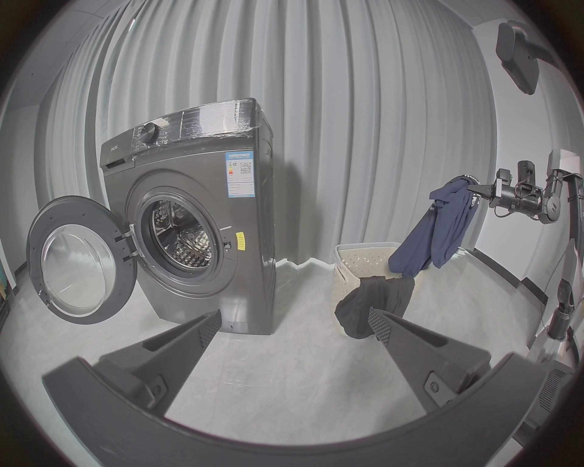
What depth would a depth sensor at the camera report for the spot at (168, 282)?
50.1 cm
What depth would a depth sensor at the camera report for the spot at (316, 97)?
72.3 cm
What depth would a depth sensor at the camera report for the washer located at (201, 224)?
40.3 cm
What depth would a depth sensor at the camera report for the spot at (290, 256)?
112.7 cm
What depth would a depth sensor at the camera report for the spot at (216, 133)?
30.2 cm
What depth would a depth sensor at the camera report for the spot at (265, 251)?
49.8 cm
